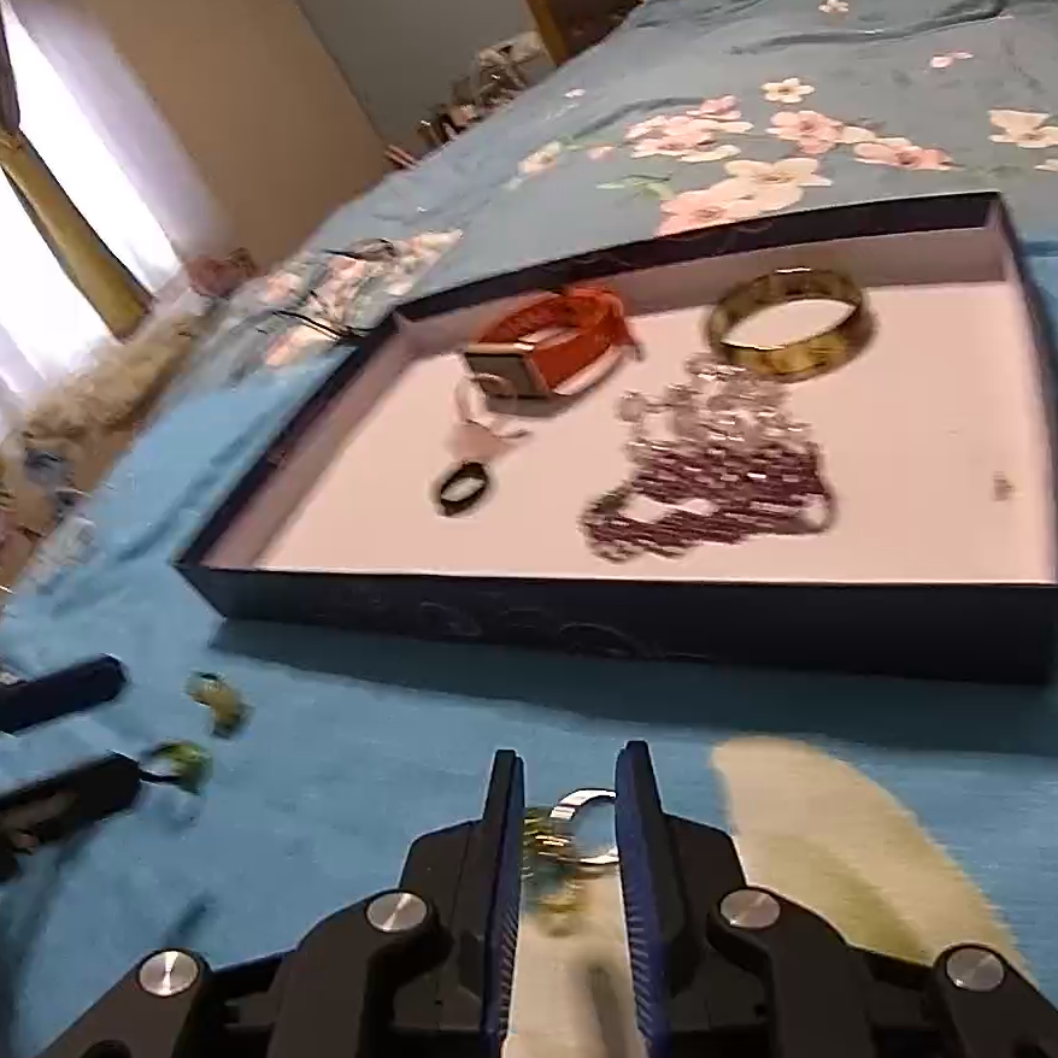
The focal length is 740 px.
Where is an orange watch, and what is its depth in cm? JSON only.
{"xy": [506, 352], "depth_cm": 27.5}
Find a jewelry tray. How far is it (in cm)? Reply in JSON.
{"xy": [921, 601], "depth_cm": 12.6}
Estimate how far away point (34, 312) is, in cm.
194.8
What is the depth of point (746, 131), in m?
0.613
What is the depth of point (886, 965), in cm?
7.1
